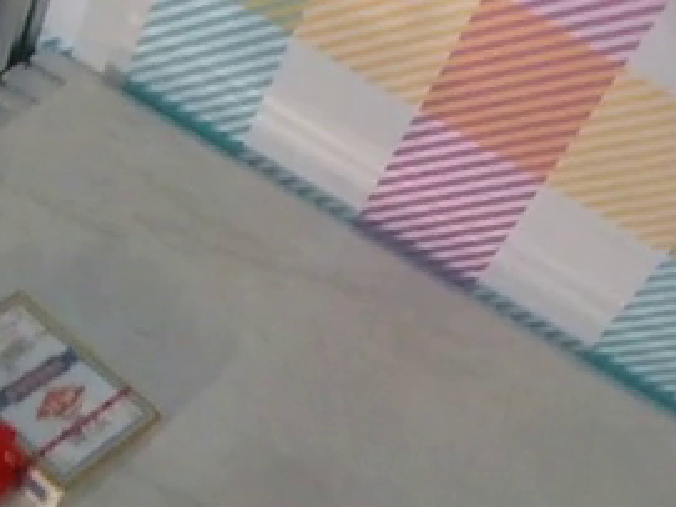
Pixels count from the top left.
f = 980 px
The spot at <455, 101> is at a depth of 575 mm.
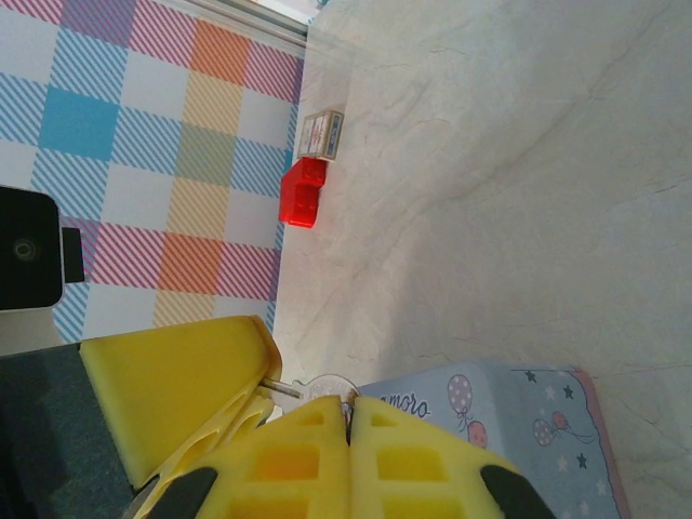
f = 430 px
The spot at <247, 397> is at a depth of 103 mm.
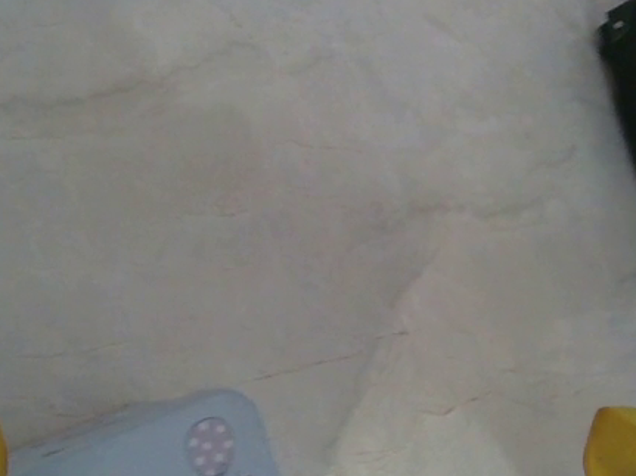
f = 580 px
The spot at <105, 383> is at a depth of 230 mm.
